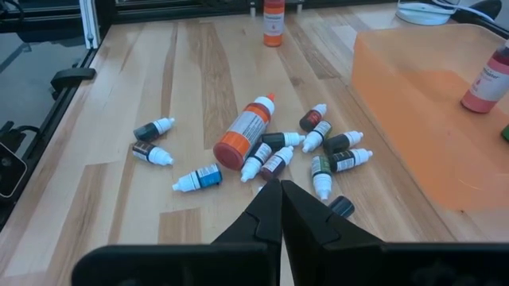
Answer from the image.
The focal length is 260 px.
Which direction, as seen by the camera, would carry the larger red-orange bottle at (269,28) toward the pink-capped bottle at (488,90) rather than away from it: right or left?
Right.

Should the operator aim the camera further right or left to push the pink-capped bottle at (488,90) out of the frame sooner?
Left.

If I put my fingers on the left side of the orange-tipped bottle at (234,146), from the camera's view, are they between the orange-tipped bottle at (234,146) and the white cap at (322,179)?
No.

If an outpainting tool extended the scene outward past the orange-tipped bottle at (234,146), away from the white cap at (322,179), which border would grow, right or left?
Left.

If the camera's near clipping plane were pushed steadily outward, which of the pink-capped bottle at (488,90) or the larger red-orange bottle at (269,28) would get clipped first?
The pink-capped bottle.

